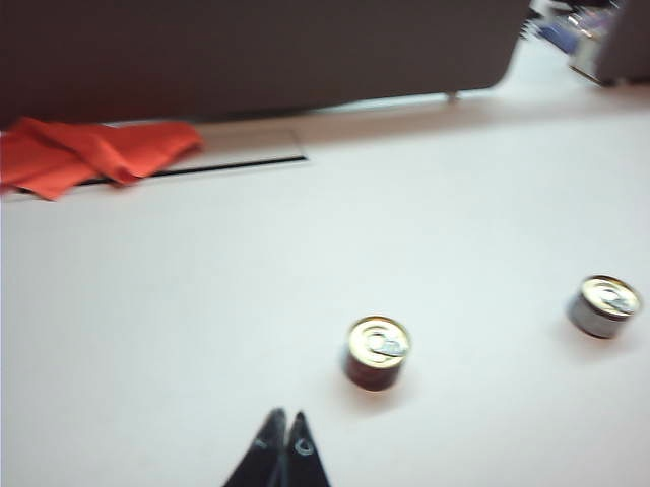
[request] Compare the spot at pixel (439, 353) with the spot at pixel (103, 242): which one is closer to the camera?
[reply] the spot at pixel (439, 353)
[request] Give the depth of the spot at pixel (55, 70) relative to the camera.
[reply] 60.6 cm
[request] How much distance lies between the spot at pixel (356, 311) and the spot at pixel (177, 140), point to point?
[reply] 37.5 cm
[request] Would you say the spot at pixel (356, 311) sits under 19 cm away from the camera? Yes or no?
[reply] no
[request] Need the farther of the spot at pixel (534, 70) and the spot at pixel (125, 295) from the camera.
[reply] the spot at pixel (534, 70)
[request] The spot at pixel (177, 140) is how far from the camera?
[reply] 65.2 cm
